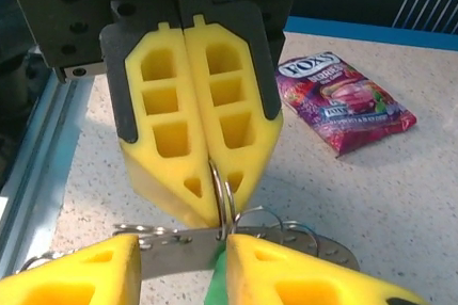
The gripper must shift which way to line up with the candy bag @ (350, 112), left or right? Answer: right
